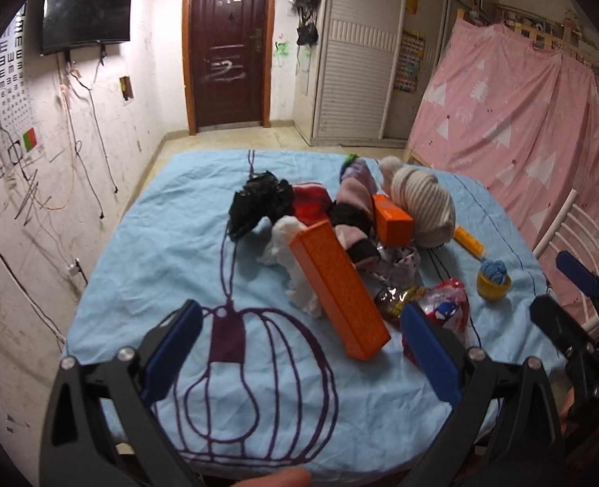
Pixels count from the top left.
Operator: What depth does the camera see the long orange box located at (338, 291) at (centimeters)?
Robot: about 14.1 cm
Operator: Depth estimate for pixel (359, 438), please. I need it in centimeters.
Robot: about 11.0 cm
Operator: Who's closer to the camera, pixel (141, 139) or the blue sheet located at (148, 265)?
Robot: the blue sheet located at (148, 265)
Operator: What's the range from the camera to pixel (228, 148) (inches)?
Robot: about 79.7 in
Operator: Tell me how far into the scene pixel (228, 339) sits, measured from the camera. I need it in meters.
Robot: about 0.155 m
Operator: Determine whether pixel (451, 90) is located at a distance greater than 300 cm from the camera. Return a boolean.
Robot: false
